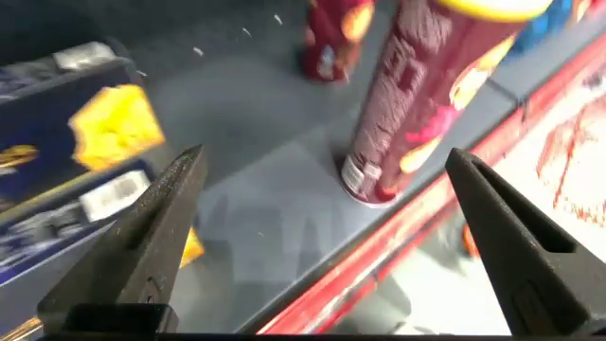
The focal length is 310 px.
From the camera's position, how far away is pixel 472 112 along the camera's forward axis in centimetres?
39.7

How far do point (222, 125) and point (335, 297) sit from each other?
0.691 feet

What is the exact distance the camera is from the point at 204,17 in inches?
15.29

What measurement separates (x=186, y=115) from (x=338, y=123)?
16.6 cm

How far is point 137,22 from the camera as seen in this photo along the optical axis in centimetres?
34.5

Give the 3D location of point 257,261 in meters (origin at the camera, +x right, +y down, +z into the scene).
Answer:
(-0.039, 0.073, 0.260)

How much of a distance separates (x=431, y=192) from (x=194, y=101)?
0.908 ft

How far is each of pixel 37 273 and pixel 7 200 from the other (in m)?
0.15

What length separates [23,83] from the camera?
0.666 feet

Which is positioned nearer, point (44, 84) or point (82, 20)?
point (44, 84)

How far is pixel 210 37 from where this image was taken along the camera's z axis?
391 millimetres

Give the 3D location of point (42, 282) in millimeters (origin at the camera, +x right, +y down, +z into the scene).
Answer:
(-133, 55, 155)

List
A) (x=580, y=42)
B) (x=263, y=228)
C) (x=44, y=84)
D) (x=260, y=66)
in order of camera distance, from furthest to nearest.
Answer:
(x=580, y=42) > (x=260, y=66) > (x=263, y=228) > (x=44, y=84)

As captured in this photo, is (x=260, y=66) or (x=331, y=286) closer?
(x=331, y=286)

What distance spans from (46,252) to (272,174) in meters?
0.18

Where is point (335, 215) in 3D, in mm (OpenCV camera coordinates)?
(30, 39, 294)

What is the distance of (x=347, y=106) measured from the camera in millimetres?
365

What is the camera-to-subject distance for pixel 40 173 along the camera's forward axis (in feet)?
0.81

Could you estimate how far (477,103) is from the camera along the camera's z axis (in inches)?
16.00

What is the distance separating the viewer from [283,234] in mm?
275

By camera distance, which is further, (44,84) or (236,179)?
(236,179)

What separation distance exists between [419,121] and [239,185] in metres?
0.17

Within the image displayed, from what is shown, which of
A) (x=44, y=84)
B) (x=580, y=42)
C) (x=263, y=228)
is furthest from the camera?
(x=580, y=42)
